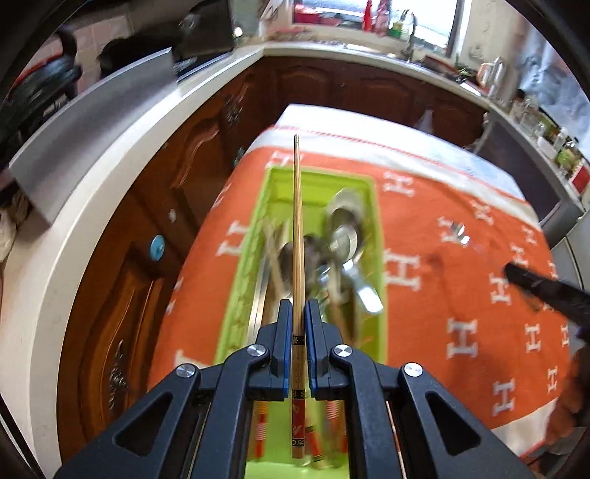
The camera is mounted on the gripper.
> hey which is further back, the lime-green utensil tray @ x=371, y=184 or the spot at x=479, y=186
spot at x=479, y=186
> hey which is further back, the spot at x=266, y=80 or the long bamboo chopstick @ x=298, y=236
spot at x=266, y=80
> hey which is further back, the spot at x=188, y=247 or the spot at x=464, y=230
spot at x=188, y=247
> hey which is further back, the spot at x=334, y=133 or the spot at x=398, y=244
spot at x=334, y=133
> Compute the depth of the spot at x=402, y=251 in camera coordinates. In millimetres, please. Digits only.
244
